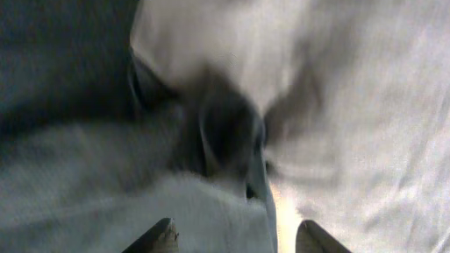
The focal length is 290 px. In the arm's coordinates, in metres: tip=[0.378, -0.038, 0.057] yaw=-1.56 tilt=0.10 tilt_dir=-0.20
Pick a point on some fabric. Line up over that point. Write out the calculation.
Fabric: pixel (367, 57)
Where the gripper would land: (234, 193)
Offset right in the image ≈ 0.044 m
Offset up in the image ≈ 0.057 m
Image right, in the arm's axes = (cos(yaw), sin(yaw)) = (cos(-1.56), sin(-1.56)) = (0.011, -1.000)
Image up, in the arm's axes = (-sin(yaw), cos(yaw)) = (1.000, 0.011)
Move = offset right × image right + offset up × image up = 0.044 × (0.011, -1.000) + 0.057 × (1.000, 0.011) = (0.057, -0.043) m
New position = tip + move = (0.378, -0.038) + (0.057, -0.043) = (0.435, -0.081) m
Length of the move = √(0.057² + (-0.043)²) = 0.071 m
Lined up already (within 0.02 m)? 0.071 ≥ 0.02, so no
